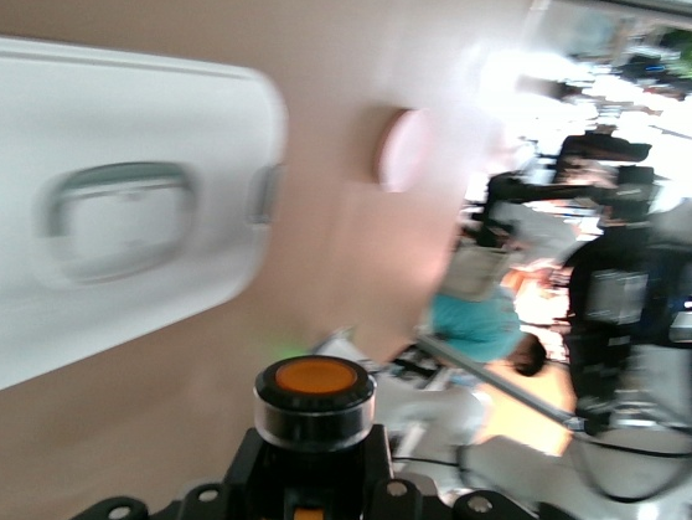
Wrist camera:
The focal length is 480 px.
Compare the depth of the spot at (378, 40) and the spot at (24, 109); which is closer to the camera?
the spot at (24, 109)
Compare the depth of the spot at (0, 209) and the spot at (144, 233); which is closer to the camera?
the spot at (0, 209)
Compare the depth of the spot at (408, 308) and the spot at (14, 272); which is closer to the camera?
the spot at (14, 272)
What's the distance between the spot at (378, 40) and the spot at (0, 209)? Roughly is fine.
68 cm
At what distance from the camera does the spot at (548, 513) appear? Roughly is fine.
69 cm
